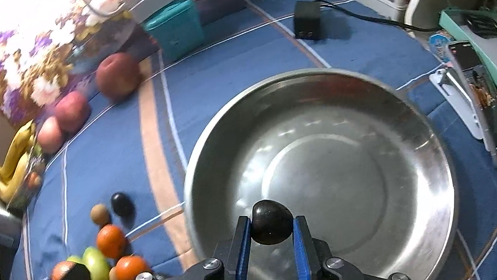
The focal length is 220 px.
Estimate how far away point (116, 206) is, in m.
0.190
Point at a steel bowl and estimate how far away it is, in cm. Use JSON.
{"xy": [394, 107], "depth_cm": 17.5}
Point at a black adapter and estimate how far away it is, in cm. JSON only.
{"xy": [307, 19], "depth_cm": 24.1}
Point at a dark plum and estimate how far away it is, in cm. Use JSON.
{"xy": [272, 222], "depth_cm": 11.4}
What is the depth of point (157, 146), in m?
0.230
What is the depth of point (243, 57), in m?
0.272
